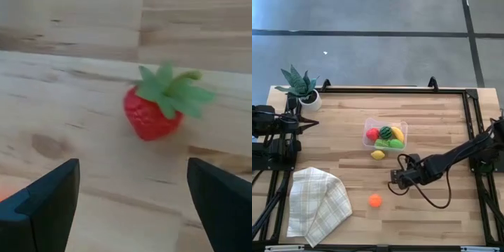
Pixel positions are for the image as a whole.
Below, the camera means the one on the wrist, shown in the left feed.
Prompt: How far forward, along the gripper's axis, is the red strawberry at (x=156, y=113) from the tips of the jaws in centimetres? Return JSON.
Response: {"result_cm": 2.4}

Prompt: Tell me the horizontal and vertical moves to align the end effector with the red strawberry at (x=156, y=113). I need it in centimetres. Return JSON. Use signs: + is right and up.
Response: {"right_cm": 1.3, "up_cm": 1.9}

